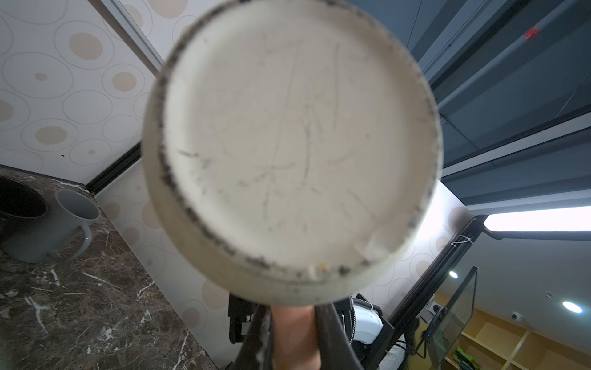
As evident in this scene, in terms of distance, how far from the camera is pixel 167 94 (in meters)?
0.047

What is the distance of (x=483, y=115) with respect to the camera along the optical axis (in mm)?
2320

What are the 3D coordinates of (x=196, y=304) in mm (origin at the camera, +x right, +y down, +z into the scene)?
(-318, 365, 679)

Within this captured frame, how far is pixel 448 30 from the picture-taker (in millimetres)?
1733

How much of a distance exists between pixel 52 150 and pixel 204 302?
1.953 ft

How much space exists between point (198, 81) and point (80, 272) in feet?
2.072

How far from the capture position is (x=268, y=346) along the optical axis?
0.199 feet

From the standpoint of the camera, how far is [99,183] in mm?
725

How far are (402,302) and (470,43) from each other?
2.459 meters

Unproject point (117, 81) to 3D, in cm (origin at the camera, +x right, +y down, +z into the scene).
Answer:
(-48.0, -26.7, 56.5)

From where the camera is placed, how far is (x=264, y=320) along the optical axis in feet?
0.214

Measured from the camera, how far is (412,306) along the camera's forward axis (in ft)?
2.203

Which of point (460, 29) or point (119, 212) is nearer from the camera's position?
point (119, 212)

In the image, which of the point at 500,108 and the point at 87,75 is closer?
the point at 87,75

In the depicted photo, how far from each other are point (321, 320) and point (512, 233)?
31.16 inches

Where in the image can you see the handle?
(294, 336)

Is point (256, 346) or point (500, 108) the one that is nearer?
point (256, 346)

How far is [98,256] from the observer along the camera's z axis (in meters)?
0.520
